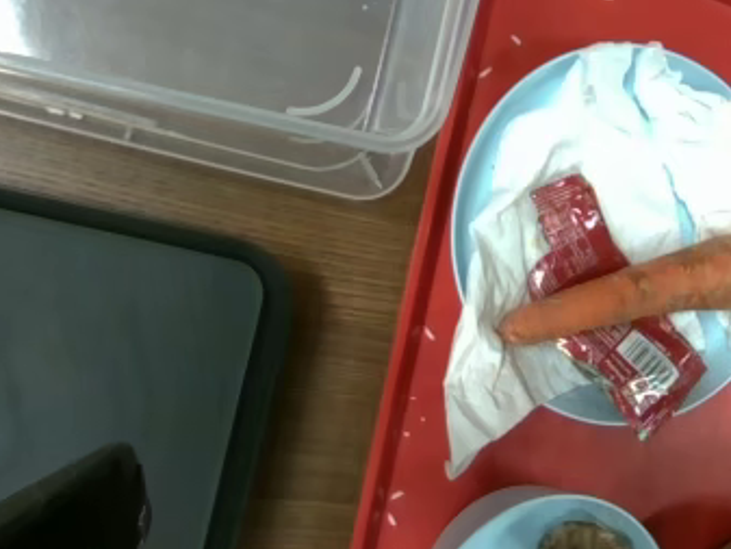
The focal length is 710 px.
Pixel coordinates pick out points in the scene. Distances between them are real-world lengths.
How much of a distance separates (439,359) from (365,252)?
0.060 metres

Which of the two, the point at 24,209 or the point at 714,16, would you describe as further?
the point at 714,16

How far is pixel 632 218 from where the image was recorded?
33.7 centimetres

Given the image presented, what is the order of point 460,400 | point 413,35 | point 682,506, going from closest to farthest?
point 460,400
point 413,35
point 682,506

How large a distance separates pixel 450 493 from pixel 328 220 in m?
0.140

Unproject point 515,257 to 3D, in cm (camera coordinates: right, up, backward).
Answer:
(7.0, 0.8, -32.1)

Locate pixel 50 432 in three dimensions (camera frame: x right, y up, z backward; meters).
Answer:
(-0.123, -0.063, -0.311)

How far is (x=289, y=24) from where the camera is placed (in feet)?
1.023

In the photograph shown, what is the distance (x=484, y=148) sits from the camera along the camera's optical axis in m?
0.316

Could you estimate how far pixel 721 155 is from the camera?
324 mm

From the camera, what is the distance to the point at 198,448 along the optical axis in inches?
12.58

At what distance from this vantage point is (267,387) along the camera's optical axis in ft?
1.054

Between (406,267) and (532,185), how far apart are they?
7.0 cm

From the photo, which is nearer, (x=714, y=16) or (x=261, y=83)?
(x=261, y=83)

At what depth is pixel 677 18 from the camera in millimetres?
339

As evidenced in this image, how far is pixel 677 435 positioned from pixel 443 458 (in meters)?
0.127

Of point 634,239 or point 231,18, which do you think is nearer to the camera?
point 231,18

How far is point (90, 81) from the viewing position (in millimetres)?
303

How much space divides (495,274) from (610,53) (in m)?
0.117

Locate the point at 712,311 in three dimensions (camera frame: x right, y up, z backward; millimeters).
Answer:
(182, -20, -347)

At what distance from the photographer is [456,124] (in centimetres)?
31.9

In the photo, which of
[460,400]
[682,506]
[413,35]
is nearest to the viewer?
[460,400]

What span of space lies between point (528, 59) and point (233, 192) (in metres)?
0.151
